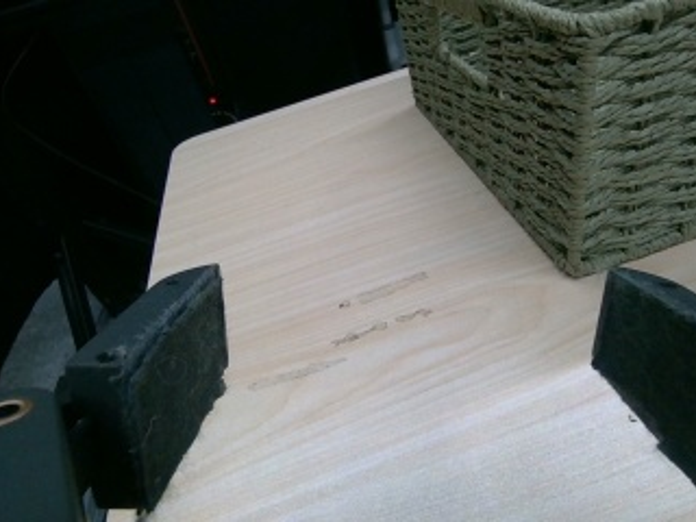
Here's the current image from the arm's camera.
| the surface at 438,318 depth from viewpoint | 238 mm. |
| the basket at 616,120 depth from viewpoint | 186 mm. |
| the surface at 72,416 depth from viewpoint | 69 mm. |
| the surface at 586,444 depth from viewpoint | 173 mm. |
